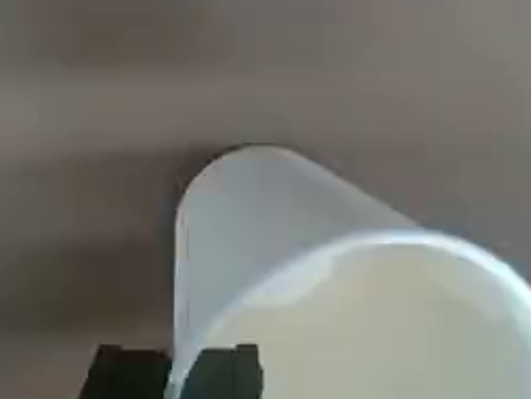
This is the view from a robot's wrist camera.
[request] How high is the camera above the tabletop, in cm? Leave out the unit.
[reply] 24.7
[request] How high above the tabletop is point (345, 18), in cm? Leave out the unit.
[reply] 0.0
